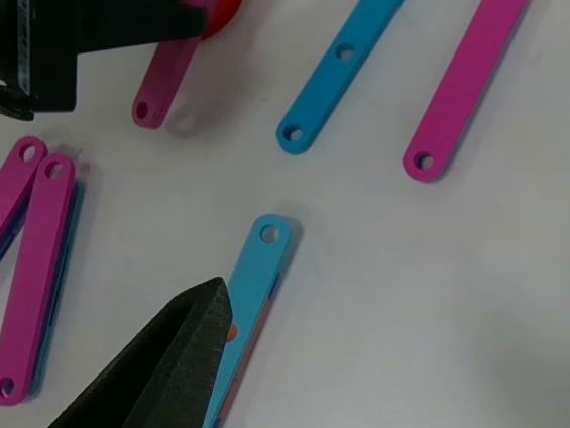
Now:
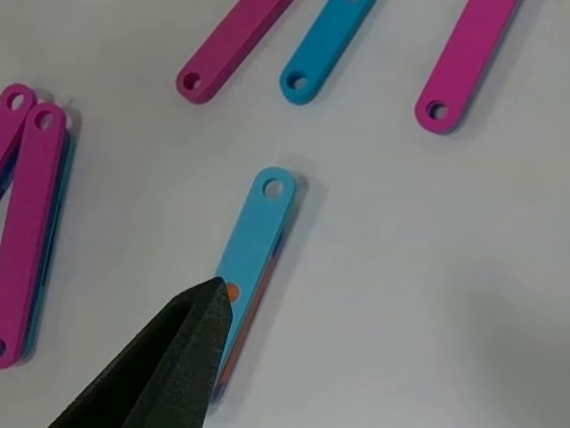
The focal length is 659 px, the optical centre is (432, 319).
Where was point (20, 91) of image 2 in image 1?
[32, 143]
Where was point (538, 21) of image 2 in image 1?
[516, 78]
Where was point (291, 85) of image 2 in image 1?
[287, 137]
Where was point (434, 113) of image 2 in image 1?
[421, 163]
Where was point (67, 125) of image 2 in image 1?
[75, 175]
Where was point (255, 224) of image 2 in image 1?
[253, 267]
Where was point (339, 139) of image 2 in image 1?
[332, 187]
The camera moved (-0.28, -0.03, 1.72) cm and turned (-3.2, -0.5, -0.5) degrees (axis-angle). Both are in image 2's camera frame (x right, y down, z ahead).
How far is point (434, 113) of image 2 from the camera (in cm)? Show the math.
In image 1: (421, 163)
Lens distortion: small
With the camera's turn undone = (421, 163) rotated by (3.2, 0.5, 0.5) degrees = (428, 124)
Parallax in y = 124 - 113 = 11 px
Pixels from centre = 124 - 319 = -195 px
Depth = (focal length × move down - pixels from centre × move ahead) / parallax = (659 × (-0.03) - (-195) × 1.72) / 11 = (-19.77 - (-335.4)) / 11 = 315.63 / 11 = 28.7 cm
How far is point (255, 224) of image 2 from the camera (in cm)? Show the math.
In image 1: (253, 267)
Lens distortion: small
With the camera's turn undone = (253, 267) rotated by (3.2, 0.5, 0.5) degrees = (259, 228)
Parallax in x = 259 - 255 = 4 px, too small to triangulate
Estimated depth ≈ 28.9 cm
